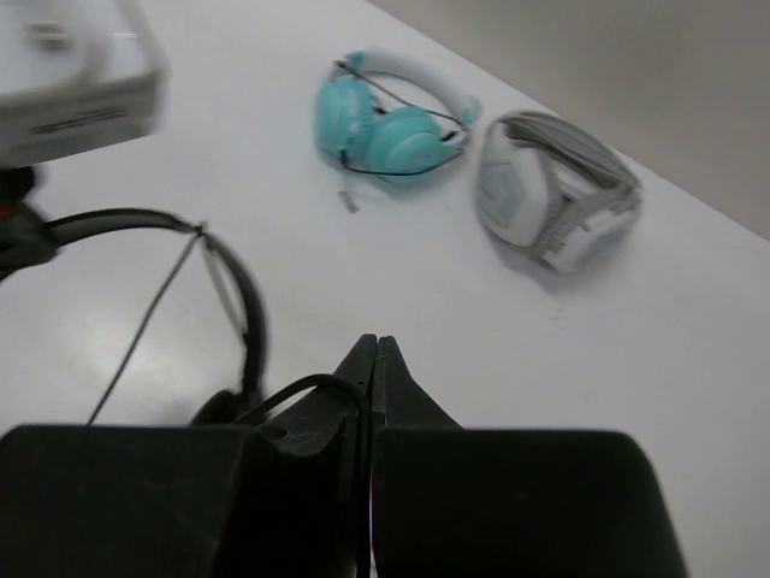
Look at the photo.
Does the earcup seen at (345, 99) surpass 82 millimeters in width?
nope
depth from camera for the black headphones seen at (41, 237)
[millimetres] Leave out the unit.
202
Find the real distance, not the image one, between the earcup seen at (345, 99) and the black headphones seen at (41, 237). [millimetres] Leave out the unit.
337
